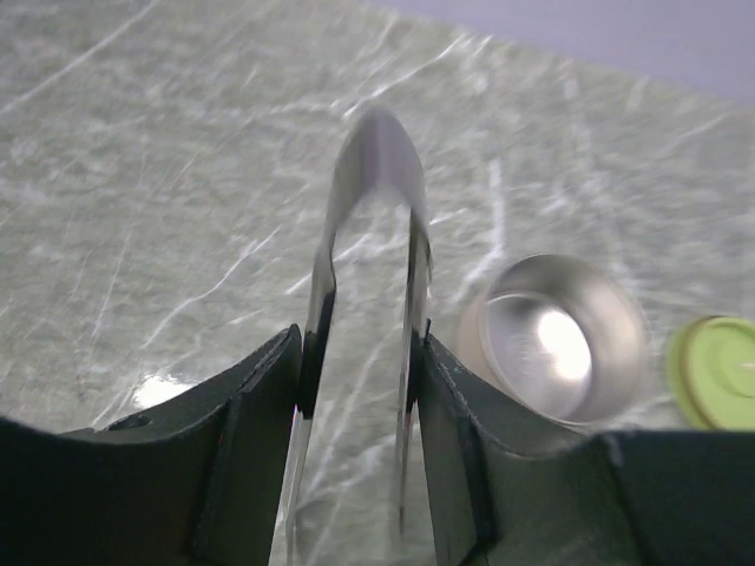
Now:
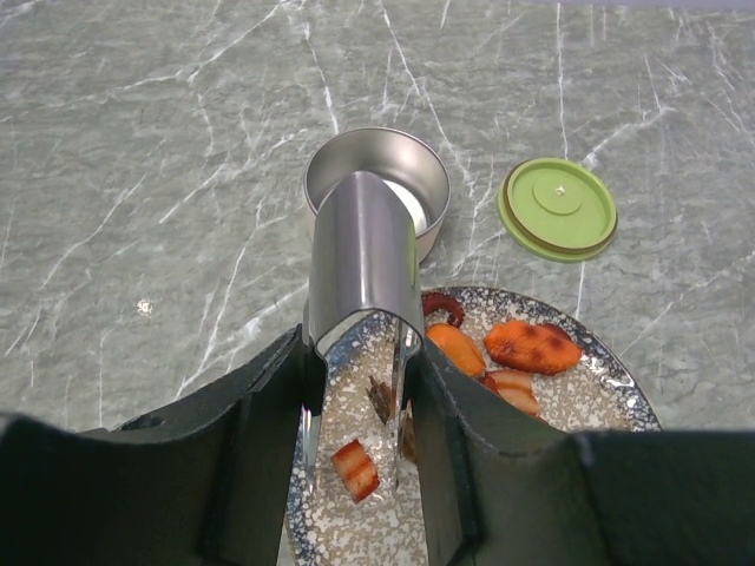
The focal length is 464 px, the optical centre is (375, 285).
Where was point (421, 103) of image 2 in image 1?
[596, 207]
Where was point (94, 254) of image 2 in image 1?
[209, 316]
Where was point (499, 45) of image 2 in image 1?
[691, 151]
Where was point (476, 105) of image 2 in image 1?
[655, 223]
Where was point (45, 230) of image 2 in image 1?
[159, 272]
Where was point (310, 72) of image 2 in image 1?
[479, 137]
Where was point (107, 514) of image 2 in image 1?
on the gripper
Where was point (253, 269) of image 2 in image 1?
[382, 380]
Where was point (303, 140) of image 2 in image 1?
[461, 224]
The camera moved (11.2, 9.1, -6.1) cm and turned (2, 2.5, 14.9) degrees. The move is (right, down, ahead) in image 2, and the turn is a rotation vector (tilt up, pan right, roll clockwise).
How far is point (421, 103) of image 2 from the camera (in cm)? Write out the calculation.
Match in image 1: (596, 207)
Lens distortion: small
Without the rotation = (596, 207) rotated by (-2, -2.5, -14.9) degrees = (546, 175)
Parallax in x = 546 - 421 = 125 px
Pixels from centre = 546 - 375 = 171 px
Depth = (focal length * move right - pixels from centre * move ahead) / parallax = (464 * 11.2 - 171 * (-6.1)) / 125 = (5196.8 - (-1043.1)) / 125 = 6239.9 / 125 = 49.9 cm
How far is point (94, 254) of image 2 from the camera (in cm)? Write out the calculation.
Match in image 1: (209, 316)
Lens distortion: small
Without the rotation = (209, 316) rotated by (-2, -2.5, -14.9) degrees = (201, 378)
Parallax in y = 378 - 254 = 124 px
Pixels from centre = 378 - 285 = 93 px
Depth = (focal length * move down - pixels from centre * move ahead) / parallax = (464 * 9.1 - 93 * (-6.1)) / 124 = (4222.4 - (-567.3)) / 124 = 4789.7 / 124 = 38.6 cm
